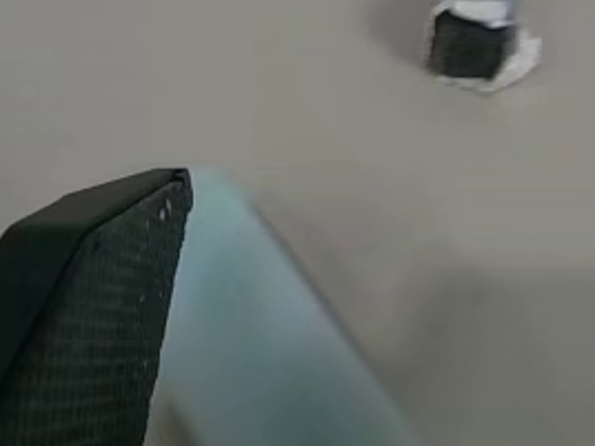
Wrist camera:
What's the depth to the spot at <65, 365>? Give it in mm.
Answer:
74 millimetres or so.
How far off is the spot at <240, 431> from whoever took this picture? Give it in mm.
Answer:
Looks like 116 millimetres.
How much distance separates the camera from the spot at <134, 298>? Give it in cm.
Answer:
9.0 centimetres from the camera.
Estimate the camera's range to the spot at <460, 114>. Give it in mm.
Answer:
Somewhere near 152 millimetres.
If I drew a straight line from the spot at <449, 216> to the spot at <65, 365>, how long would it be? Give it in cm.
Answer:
It's about 7.9 centimetres.
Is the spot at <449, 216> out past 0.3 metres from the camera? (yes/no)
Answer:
No.
